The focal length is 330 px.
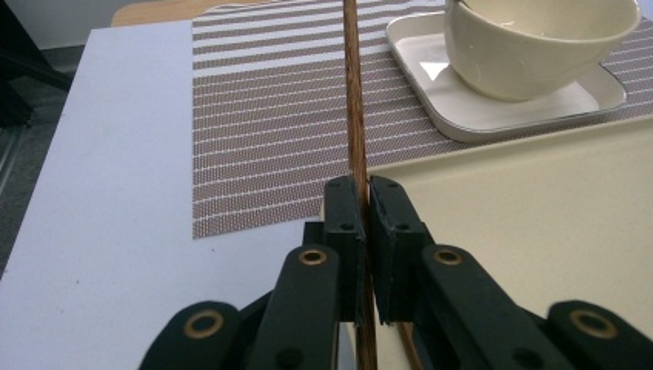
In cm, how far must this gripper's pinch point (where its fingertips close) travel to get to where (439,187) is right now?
11.1

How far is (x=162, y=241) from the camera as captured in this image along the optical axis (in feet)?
0.61

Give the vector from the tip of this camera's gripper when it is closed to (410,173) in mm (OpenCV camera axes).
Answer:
(42, -13, 94)

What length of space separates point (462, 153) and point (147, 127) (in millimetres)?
218

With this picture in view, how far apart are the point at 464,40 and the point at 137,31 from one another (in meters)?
0.29

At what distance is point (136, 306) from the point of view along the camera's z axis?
0.17 meters

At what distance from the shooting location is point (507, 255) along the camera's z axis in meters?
0.18

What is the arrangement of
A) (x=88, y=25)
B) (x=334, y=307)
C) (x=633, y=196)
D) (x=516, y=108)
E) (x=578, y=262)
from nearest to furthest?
(x=334, y=307), (x=578, y=262), (x=633, y=196), (x=516, y=108), (x=88, y=25)

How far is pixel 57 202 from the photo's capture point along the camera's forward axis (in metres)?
0.20

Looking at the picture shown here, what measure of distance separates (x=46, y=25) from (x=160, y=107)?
1320 millimetres

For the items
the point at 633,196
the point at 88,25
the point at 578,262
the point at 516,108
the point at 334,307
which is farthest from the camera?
the point at 88,25

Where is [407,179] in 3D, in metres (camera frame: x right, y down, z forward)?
(0.051, -0.003, 0.207)

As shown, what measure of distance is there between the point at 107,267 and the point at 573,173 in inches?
11.17

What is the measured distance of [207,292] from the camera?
0.555ft

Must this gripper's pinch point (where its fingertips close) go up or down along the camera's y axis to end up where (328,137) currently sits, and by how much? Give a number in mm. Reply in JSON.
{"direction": "up", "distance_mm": 39}

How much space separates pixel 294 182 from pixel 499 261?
0.409 feet

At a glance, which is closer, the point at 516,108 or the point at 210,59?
the point at 516,108

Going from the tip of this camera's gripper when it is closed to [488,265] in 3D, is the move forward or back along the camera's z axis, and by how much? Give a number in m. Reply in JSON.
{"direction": "forward", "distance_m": 0.063}

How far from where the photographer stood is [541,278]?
172 mm

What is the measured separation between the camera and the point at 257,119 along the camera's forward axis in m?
0.24

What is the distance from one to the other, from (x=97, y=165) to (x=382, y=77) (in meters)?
0.22

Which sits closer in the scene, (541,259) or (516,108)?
(541,259)

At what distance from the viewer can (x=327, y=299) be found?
0.06 metres

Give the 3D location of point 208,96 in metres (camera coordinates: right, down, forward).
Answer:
(-0.091, -0.069, 0.260)

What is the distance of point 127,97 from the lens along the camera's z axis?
258 millimetres

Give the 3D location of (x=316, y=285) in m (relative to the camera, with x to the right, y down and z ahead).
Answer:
(-0.002, 0.018, 0.059)
